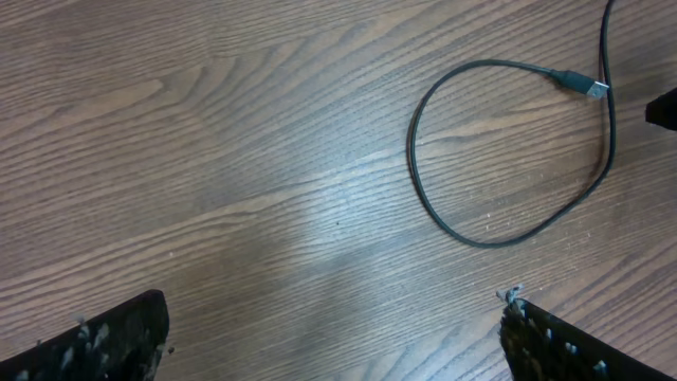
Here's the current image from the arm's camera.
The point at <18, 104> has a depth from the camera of 279 mm.
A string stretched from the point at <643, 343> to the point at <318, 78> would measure 379 mm.
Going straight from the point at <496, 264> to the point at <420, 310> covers 80 mm.
